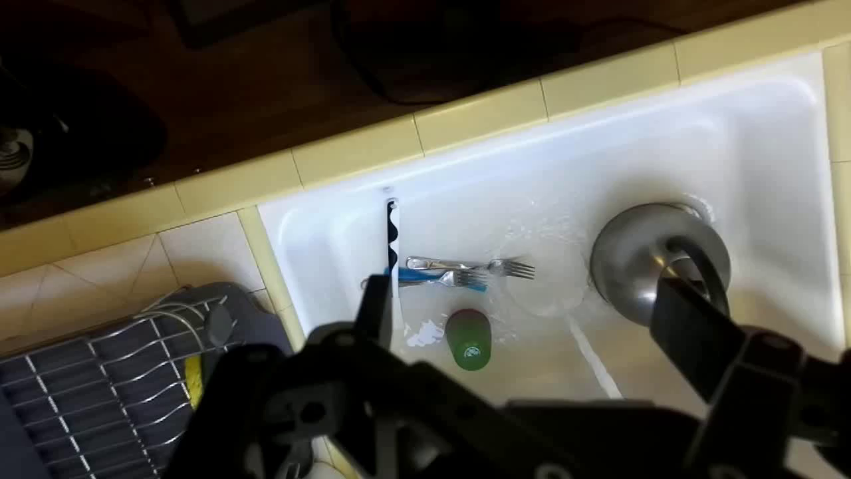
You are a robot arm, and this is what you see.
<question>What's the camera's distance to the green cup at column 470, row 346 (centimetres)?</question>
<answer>74.0</answer>
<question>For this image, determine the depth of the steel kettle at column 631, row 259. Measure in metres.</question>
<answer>0.743</answer>
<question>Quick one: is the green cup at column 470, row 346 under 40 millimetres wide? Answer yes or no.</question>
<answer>no</answer>
